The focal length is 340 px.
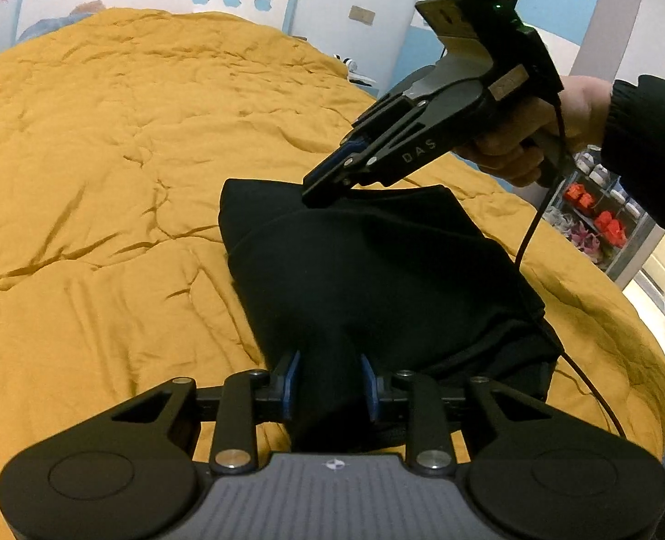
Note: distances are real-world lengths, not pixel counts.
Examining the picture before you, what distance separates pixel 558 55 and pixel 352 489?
5.663 ft

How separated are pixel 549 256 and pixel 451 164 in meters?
0.29

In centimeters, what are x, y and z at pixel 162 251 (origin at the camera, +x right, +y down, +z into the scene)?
(-13.6, -1.5, 25.1)

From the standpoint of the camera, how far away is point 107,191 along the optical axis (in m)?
0.30

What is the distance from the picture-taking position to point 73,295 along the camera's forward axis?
19.3 centimetres

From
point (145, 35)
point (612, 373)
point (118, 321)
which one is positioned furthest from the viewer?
point (145, 35)

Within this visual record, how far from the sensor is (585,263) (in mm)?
426

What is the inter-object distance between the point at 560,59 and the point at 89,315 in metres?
1.74

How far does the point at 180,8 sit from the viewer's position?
125.3 centimetres

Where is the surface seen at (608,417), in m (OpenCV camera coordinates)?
(0.238, 0.125, 0.201)

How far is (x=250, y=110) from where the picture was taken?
1.875 feet

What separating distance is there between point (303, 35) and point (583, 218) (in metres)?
1.85

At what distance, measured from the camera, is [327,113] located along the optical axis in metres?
0.70

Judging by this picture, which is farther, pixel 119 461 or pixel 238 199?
pixel 238 199

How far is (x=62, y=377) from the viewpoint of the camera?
147mm

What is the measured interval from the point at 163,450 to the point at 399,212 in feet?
0.83

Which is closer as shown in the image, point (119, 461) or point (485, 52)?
point (119, 461)

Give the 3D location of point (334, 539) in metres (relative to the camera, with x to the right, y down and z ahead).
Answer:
(0.000, 0.043, 0.042)

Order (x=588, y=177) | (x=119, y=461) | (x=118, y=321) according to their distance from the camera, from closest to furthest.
(x=119, y=461), (x=118, y=321), (x=588, y=177)

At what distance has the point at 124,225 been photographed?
264 millimetres

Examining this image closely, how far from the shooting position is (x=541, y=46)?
145 mm

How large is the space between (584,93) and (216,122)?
491 mm
